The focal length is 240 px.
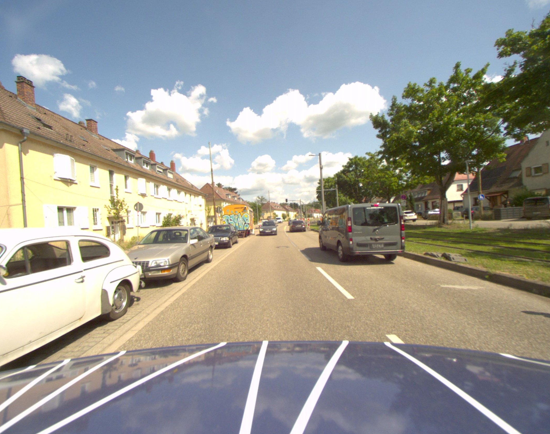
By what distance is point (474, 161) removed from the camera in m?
19.0

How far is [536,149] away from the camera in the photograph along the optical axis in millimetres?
26823

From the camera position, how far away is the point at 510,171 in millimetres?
31499

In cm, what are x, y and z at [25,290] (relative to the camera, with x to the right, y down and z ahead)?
(-292, 86, 262)

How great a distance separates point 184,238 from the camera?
7827mm

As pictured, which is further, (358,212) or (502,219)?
(502,219)

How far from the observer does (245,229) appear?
71.4ft

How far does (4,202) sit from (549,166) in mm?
43434

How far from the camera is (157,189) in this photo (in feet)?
80.5

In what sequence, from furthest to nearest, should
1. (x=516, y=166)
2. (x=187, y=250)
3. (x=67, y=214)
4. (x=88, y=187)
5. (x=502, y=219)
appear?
(x=516, y=166) → (x=502, y=219) → (x=88, y=187) → (x=67, y=214) → (x=187, y=250)

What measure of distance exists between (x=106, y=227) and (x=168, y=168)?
21.2m

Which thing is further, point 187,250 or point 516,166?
point 516,166

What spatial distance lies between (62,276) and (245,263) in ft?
21.6

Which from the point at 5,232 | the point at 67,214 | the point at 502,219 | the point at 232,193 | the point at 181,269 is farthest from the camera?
the point at 232,193

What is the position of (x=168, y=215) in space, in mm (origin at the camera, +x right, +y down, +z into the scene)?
(-10905, -112, 23631)

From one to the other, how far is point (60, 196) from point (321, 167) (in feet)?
73.3

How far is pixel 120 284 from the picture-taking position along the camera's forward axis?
373 centimetres

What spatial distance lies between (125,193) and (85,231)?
16.4 feet

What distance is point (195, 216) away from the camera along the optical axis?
34110 millimetres

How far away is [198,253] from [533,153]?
37231mm

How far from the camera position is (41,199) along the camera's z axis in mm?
11759

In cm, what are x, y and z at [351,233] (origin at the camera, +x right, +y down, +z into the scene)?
(219, 48, 696)

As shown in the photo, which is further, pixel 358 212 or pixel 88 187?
pixel 88 187
